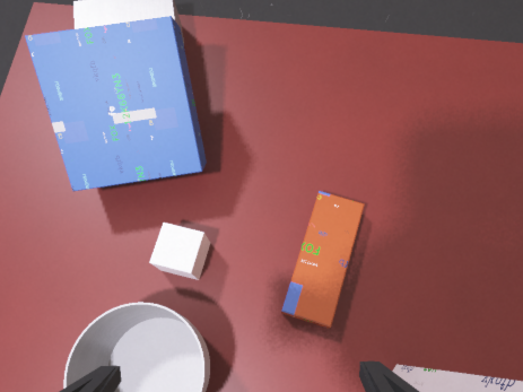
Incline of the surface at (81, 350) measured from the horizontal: 88°
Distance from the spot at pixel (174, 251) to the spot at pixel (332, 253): 3.8 inches
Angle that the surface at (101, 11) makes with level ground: 0°
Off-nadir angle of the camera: 22°
